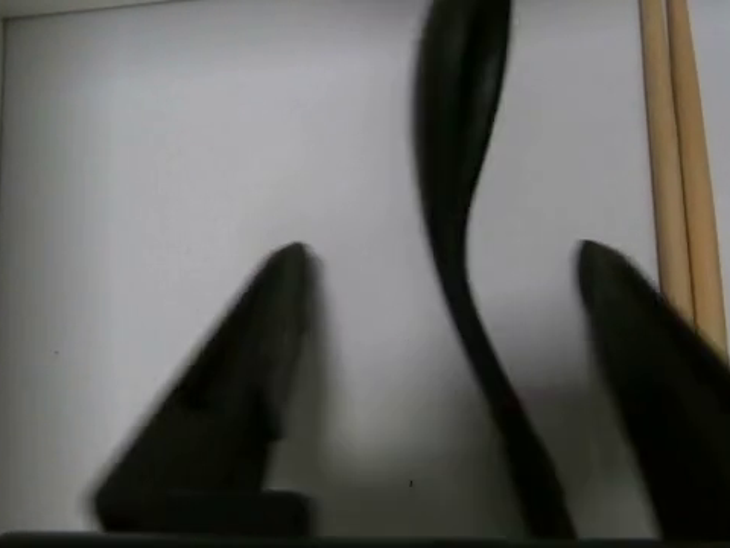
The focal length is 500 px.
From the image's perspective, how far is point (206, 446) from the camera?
0.071 m

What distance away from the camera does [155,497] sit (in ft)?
0.211

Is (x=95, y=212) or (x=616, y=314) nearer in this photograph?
(x=616, y=314)

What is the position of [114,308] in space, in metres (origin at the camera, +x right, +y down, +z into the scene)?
(-0.062, 0.009, 0.130)

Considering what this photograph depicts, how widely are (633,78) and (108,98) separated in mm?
140

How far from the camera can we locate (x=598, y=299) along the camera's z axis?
104 mm

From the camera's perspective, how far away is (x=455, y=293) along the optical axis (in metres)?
0.115

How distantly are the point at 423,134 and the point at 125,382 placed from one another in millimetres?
95

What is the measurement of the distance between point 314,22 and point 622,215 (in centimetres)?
9.6

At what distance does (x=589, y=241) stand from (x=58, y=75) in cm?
14.9

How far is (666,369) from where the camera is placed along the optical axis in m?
0.078

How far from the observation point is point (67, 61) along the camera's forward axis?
145 mm

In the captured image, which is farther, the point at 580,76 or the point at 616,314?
the point at 580,76

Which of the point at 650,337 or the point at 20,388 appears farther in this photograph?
the point at 20,388

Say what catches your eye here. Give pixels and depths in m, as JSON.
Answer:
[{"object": "drawer", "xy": [151, 152], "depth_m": 0.137}, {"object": "black spoon", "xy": [464, 181], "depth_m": 0.118}]

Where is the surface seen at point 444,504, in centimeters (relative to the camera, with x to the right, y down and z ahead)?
(1.8, 5.2, 11.0)

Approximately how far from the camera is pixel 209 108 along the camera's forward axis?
0.449 feet

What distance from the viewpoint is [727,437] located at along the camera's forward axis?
65 mm
